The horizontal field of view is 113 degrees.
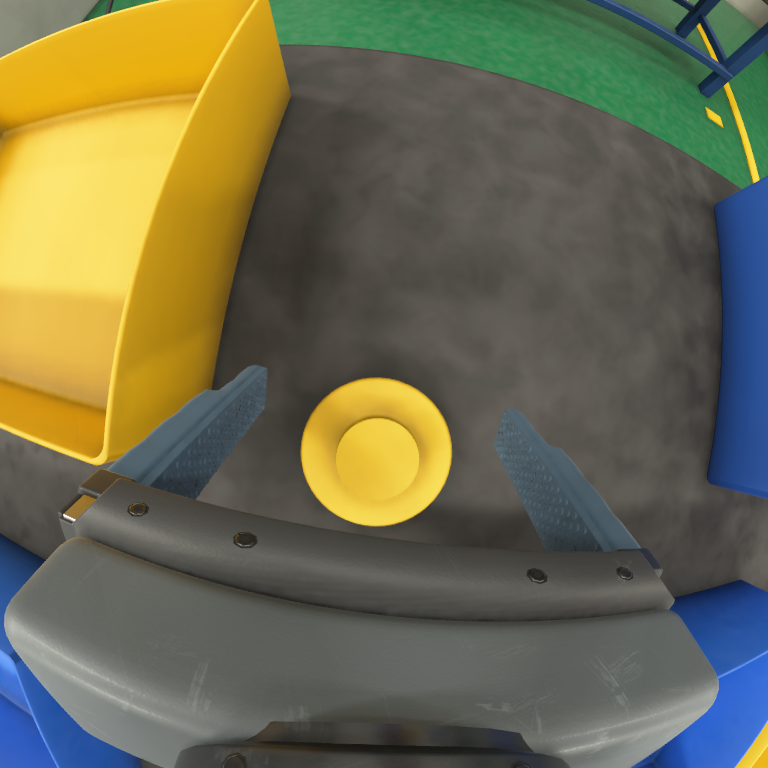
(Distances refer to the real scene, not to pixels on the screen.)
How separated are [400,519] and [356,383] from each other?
0.095 metres

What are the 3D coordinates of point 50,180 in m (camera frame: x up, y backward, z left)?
(0.220, -0.271, 0.360)

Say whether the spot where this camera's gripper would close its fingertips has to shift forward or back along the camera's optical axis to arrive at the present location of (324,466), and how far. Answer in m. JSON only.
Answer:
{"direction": "forward", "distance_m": 0.038}

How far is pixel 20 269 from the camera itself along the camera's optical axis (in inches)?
10.58

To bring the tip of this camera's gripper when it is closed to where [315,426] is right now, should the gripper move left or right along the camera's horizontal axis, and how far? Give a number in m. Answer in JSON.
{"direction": "left", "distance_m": 0.044}

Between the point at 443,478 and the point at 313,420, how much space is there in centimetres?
9.4

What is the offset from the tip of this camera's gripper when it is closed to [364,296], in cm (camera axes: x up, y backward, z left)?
(7.9, -8.0, 1.5)

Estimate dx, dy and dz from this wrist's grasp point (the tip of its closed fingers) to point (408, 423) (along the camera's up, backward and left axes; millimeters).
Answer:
(-12, -40, -16)

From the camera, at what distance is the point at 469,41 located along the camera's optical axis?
1.109 m

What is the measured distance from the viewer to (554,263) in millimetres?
295

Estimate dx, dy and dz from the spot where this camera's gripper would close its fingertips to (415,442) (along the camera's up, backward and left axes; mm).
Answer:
(-22, -24, -19)

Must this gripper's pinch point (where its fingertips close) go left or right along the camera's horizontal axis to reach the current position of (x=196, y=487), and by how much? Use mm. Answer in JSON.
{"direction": "left", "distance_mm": 66}

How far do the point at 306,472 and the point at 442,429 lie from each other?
0.307ft

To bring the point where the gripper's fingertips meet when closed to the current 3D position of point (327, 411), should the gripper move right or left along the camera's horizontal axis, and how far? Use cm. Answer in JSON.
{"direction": "left", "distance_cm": 3.6}

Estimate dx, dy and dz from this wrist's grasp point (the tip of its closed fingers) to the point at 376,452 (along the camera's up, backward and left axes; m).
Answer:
(-0.028, -0.023, 0.005)

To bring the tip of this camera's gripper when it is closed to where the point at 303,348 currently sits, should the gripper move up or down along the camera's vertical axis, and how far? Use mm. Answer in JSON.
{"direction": "up", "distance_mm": 40}

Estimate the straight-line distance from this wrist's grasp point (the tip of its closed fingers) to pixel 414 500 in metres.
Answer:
0.079

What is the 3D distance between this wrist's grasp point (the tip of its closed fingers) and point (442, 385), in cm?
9.3

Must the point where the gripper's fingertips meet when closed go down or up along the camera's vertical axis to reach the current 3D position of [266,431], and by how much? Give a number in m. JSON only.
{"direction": "down", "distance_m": 0.022}

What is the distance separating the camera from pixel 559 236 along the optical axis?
29.6 centimetres
